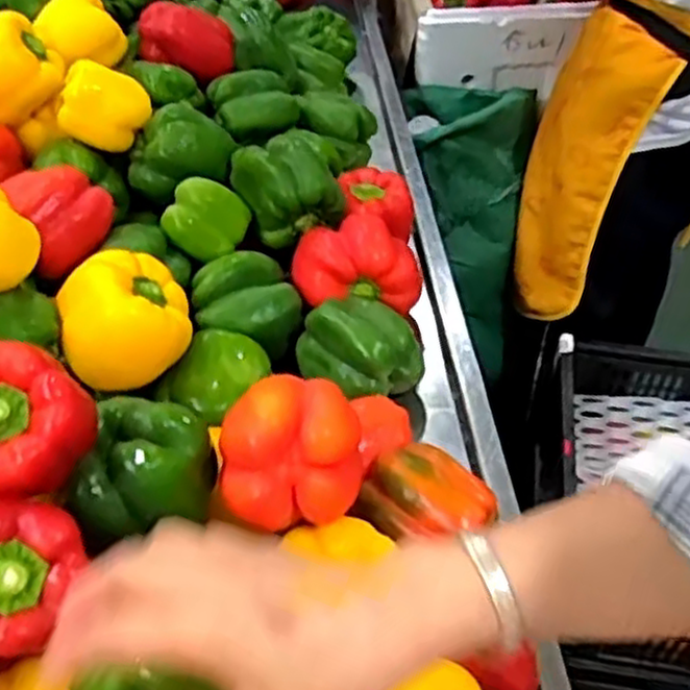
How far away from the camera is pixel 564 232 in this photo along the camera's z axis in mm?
1071

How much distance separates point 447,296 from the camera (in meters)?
0.777

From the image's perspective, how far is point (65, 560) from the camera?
1.407 ft

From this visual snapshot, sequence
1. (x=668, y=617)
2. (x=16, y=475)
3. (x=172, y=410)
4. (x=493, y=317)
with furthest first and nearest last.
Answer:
(x=493, y=317) → (x=172, y=410) → (x=16, y=475) → (x=668, y=617)

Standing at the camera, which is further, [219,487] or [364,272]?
[364,272]

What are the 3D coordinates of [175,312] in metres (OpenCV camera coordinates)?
(-0.131, -0.026, 0.618)

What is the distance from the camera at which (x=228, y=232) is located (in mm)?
723

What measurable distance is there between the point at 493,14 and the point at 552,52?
0.117 metres

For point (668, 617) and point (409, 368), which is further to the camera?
point (409, 368)

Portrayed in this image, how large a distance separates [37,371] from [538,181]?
0.808 metres

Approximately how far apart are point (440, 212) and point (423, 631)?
840mm

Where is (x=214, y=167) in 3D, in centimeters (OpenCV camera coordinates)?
(-12.2, -16.6, 74.5)

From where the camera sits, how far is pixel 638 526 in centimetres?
33.9

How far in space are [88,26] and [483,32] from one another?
0.624m

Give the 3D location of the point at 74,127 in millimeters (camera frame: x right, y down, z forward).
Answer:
(-246, -198, 728)

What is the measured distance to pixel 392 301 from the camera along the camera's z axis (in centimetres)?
70.5

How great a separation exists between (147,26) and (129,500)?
557mm

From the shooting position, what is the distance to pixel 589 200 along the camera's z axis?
1.031 meters

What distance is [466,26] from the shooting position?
1.169 metres

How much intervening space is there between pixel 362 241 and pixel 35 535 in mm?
390

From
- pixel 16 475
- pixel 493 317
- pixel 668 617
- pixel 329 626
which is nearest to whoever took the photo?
pixel 329 626

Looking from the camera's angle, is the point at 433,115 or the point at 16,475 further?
the point at 433,115

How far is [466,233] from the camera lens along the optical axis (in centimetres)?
110.8
